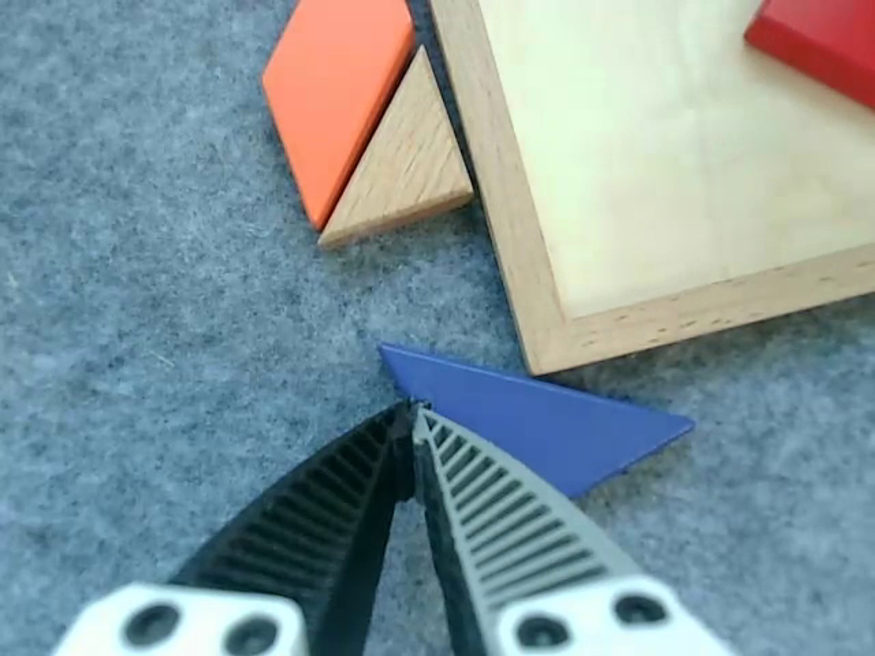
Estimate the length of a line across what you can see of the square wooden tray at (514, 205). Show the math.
Real size ≈ 8.0 cm
Edges: (479, 190), (846, 97)
Size in the image = √((846 - 479)² + (190 - 97)²) = 379 px
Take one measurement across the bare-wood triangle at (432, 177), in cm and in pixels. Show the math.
Real size ≈ 2.5 cm
Edges: (368, 143), (472, 198)
Size in the image = √((472 - 368)² + (198 - 143)²) = 118 px
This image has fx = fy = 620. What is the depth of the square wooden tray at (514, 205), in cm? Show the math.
Distance = focal length · real size / size in the image = 620 · 8.0 / 379 = 13.1 cm
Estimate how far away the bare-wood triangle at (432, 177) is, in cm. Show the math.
Distance = focal length · real size / size in the image = 620 · 2.5 / 118 = 13.1 cm
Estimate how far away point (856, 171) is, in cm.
12.9
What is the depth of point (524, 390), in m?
0.12
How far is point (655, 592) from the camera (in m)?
0.07
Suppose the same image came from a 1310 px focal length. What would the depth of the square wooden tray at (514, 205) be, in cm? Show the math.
Distance = focal length · real size / size in the image = 1310 · 8.0 / 379 = 27.7 cm
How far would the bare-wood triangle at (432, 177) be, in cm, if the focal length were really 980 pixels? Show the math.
Distance = focal length · real size / size in the image = 980 · 2.5 / 118 = 20.8 cm
